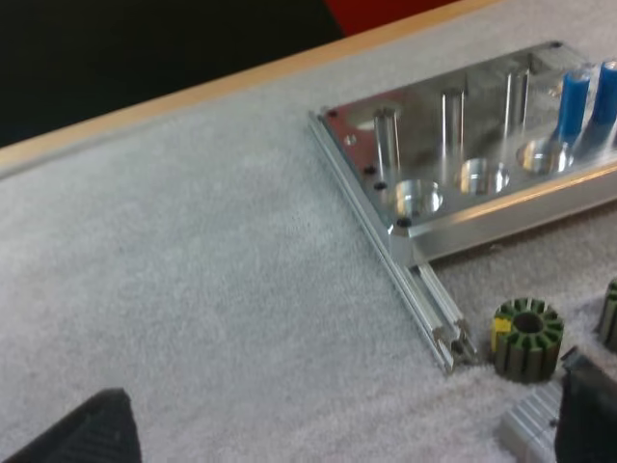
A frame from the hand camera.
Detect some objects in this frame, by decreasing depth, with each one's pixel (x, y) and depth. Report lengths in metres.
1. silver metal plate: [453, 162], 0.443 m
2. blue cylinder: [576, 83], 0.415 m
3. silver metal block: [528, 430], 0.313 m

